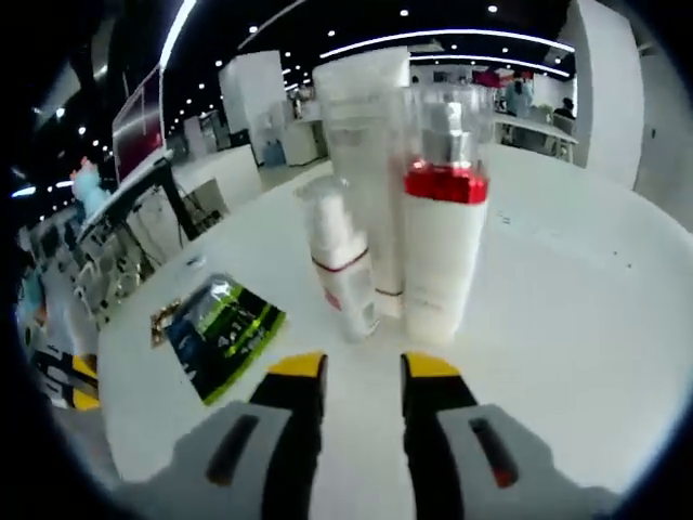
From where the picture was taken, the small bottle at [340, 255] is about 0.118 m away.
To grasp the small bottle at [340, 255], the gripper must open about 0.030 m.
